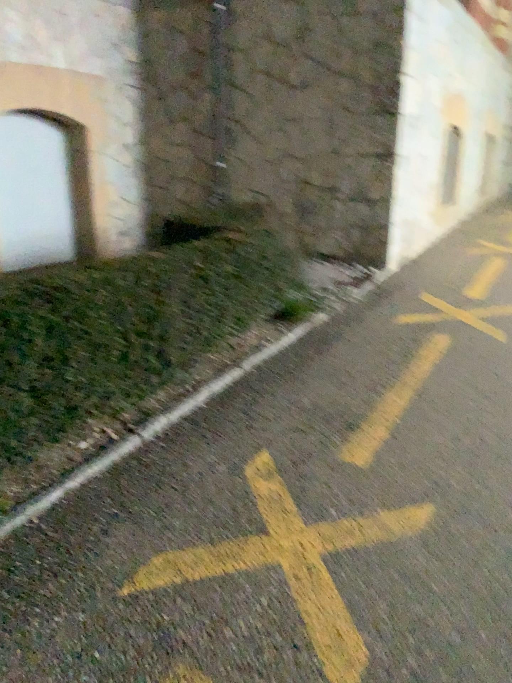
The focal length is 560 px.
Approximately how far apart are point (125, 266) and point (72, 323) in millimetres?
478

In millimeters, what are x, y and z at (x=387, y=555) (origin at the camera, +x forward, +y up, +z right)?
(1997, -782, 466)

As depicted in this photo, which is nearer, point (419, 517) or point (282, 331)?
point (419, 517)

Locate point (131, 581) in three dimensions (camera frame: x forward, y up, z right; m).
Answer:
(1.87, -0.82, -0.41)

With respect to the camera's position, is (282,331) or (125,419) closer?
(125,419)

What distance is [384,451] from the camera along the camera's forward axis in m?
2.67

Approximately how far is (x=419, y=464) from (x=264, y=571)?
991 millimetres

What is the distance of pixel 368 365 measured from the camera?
11.9 feet

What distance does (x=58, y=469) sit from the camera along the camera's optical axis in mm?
2398

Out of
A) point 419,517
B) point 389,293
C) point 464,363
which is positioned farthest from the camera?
point 389,293

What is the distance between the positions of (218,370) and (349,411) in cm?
81

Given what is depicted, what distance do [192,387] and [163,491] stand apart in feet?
2.82

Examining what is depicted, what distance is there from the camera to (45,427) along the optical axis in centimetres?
231

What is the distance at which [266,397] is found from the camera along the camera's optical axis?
3162 mm

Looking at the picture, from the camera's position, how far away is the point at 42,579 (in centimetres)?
188

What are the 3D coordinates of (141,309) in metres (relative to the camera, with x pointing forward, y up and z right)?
(2.65, 0.11, -0.53)

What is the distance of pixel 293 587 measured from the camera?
73.3 inches

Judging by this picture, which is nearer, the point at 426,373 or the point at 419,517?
the point at 419,517

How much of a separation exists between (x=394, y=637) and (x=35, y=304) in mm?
1821

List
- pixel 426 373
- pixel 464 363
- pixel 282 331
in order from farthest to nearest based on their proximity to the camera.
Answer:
pixel 282 331 → pixel 464 363 → pixel 426 373

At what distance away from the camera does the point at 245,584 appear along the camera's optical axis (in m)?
1.85

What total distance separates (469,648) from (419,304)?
11.0 ft

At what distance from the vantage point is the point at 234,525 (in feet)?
7.11
